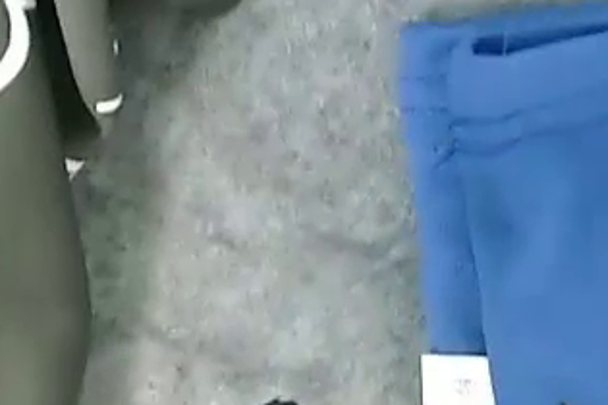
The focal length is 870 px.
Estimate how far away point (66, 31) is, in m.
0.161
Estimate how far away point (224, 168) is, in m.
0.197
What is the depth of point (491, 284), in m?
0.192
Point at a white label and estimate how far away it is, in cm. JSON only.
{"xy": [454, 382], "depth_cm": 19.5}
